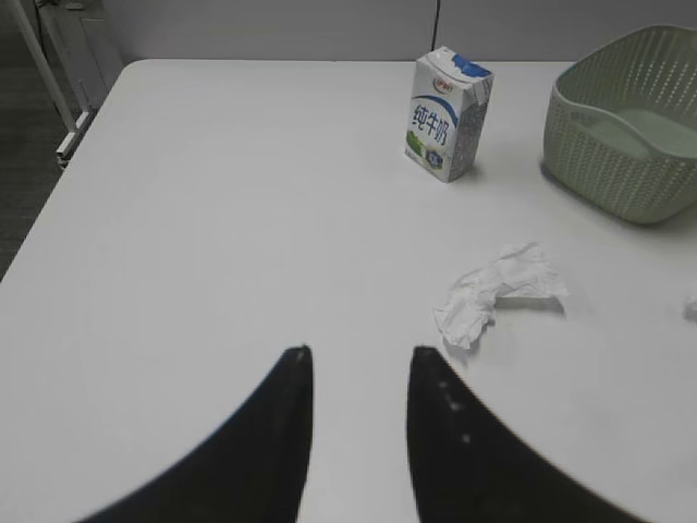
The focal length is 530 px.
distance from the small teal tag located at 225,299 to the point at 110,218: Small teal tag not found.
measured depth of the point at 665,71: 22.3 in.
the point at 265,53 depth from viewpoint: 27.8 in.
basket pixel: 621,163
